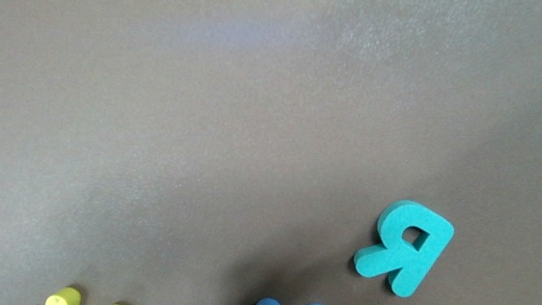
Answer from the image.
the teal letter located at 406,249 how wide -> The real width of the teal letter located at 406,249 is roughly 2.5 centimeters.
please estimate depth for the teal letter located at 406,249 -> The depth of the teal letter located at 406,249 is 14.0 centimeters.
